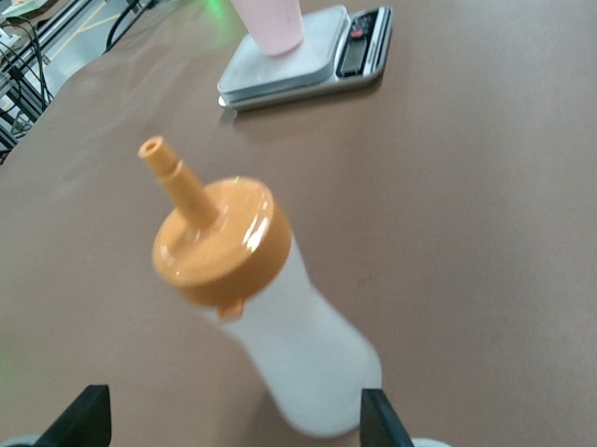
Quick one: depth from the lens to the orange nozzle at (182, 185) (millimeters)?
Its depth is about 150 millimeters.
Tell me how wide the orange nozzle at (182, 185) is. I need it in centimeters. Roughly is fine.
My estimate is 1 centimeter.
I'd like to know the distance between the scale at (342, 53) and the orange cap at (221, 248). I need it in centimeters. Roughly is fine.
Around 41 centimeters, point to point.
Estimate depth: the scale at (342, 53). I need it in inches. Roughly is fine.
Approximately 19 inches.
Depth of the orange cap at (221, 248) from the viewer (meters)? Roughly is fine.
Estimated at 0.15 meters.
